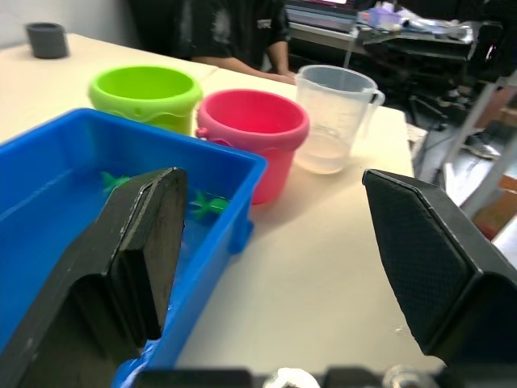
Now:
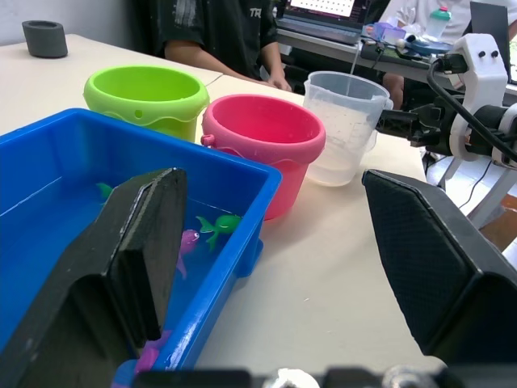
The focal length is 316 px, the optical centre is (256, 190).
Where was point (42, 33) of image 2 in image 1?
[44, 35]
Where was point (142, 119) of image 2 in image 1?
[141, 116]
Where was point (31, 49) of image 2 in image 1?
[33, 51]
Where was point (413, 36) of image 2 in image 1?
[408, 21]
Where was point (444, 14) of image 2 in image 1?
out of view
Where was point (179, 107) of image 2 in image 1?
[175, 104]
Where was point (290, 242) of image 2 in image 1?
[280, 224]
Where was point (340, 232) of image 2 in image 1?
[327, 214]
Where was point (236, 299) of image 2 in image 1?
[230, 274]
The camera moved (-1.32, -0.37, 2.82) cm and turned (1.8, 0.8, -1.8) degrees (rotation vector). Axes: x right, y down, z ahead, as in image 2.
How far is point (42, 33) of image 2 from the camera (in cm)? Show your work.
Same point in image 1: (44, 35)
Lens distortion: small
Without the rotation = (44, 35) rotated by (-1.8, -0.8, 1.8) degrees = (46, 39)
Shift in y = 39 - 33 = 6 px, too small to triangulate
Depth by eye ≈ 59.1 cm
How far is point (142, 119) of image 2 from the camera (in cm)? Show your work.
Same point in image 1: (141, 116)
Lens distortion: small
Without the rotation = (141, 116) rotated by (-1.8, -0.8, 1.8) degrees = (139, 122)
Shift in x = 139 - 142 = -3 px, too small to triangulate
Depth by eye ≈ 28.0 cm
